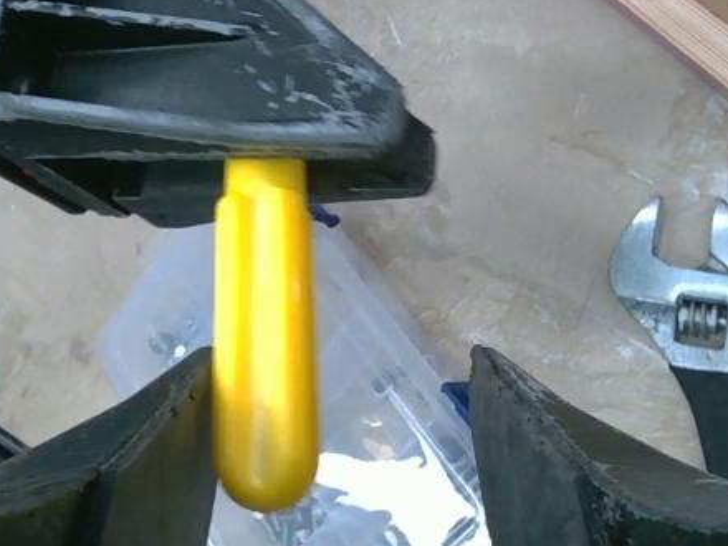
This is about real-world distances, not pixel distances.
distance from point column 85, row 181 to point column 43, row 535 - 11.5 centimetres
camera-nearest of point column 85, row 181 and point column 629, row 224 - Point column 85, row 181
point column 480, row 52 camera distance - 30.8 centimetres
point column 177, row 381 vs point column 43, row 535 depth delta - 5.5 centimetres
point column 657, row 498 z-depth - 7.2 centimetres
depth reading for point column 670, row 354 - 24.7 centimetres
